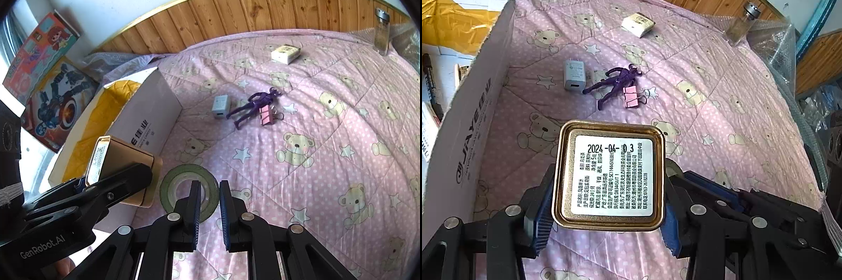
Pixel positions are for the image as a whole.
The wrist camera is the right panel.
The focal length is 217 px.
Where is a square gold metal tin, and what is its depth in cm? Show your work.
Position in the image: (610, 176)
Opposite edges: (555, 173), (665, 181)
Size in pixels = √((665 - 555)² + (181 - 173)²) = 110 px
Physical size ≈ 4.6 cm
Depth = focal length × physical size / size in pixels = 217 × 4.6 / 110 = 9.1 cm
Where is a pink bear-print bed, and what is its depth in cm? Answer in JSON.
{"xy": [710, 120], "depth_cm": 37.5}
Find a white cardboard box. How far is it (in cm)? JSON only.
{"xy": [472, 126], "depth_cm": 15.8}
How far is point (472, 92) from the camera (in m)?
0.148
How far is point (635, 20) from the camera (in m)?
0.459
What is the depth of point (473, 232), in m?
0.064
